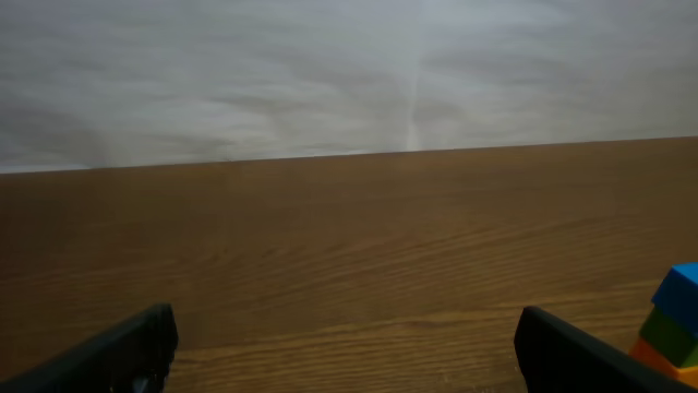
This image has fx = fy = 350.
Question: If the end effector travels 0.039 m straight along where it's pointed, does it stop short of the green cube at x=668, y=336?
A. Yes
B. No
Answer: A

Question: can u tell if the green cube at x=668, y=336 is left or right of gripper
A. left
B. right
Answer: B

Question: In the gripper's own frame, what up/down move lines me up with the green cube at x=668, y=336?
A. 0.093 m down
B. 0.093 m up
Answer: A

